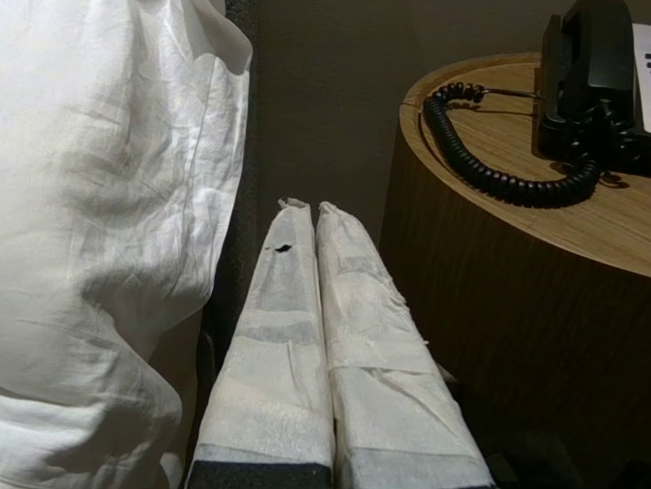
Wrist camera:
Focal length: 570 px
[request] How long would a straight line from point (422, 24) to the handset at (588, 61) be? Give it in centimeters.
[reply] 31.4 cm
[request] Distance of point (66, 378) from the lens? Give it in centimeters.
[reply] 26.2 cm
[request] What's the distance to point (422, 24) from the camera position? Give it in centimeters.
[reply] 72.5 cm
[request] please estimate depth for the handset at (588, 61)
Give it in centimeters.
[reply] 45.3 cm
